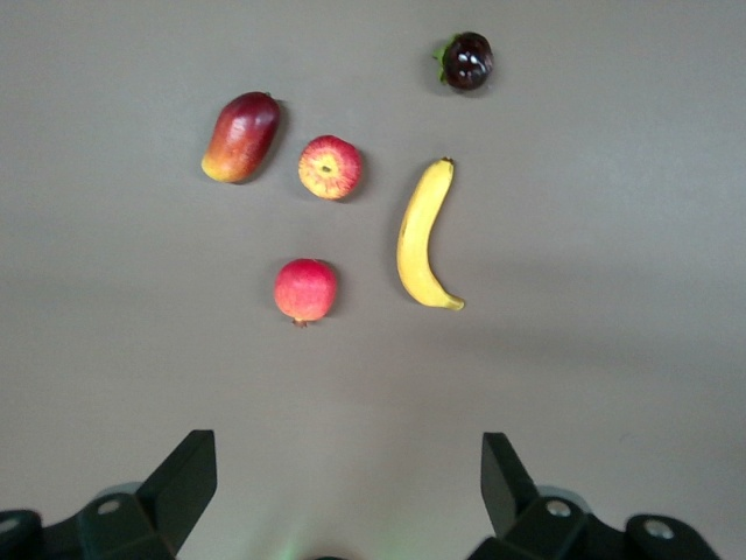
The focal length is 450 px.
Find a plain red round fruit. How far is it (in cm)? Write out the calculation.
Position in the image: (307, 280)
Edges: (305, 259), (305, 324)
Apparent span = 324 - 259 = 65 px
Real span: about 8.1 cm
Distance = focal length * real span / apparent span = 450 * 8.1 / 65 = 56.1 cm
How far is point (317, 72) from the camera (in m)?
0.558
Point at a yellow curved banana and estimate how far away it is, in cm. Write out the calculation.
Position in the image: (421, 282)
Edges: (421, 175), (432, 306)
Apparent span = sqrt((432 - 421)^2 + (306 - 175)^2) = 131 px
Real span: about 16.5 cm
Distance = focal length * real span / apparent span = 450 * 16.5 / 131 = 56.7 cm
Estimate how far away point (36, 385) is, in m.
0.662
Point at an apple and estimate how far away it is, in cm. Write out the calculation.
Position in the image: (330, 168)
Edges: (302, 154), (358, 181)
Apparent span = sqrt((358 - 302)^2 + (181 - 154)^2) = 62 px
Real span: about 7.1 cm
Distance = focal length * real span / apparent span = 450 * 7.1 / 62 = 51.5 cm
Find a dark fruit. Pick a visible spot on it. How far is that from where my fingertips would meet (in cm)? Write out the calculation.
Where the fingertips would meet: at (348, 456), depth: about 16.4 cm
Dark fruit: at (467, 61), depth: about 49.8 cm
Forward = object depth - fingertip depth = 49.8 - 16.4 = 33.4 cm
Right of the fingertips: about 11.2 cm
Down from the fingertips: about -31.0 cm
Straight-line distance = sqrt(forward^2 + right^2 + down^2) = sqrt(33.4^2 + 11.2^2 + (-31.0)^2) = 46.9 cm
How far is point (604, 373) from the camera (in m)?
0.610
